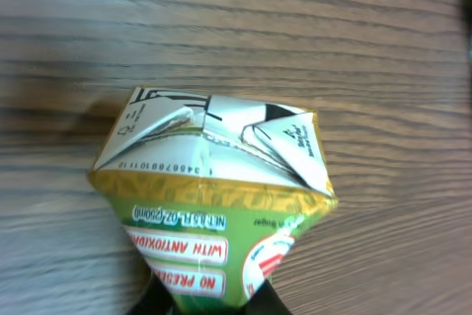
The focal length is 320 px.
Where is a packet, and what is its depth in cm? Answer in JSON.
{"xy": [207, 173], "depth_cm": 6.3}
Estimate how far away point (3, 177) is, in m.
0.12
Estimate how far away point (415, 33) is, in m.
0.20
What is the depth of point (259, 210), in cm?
6.2
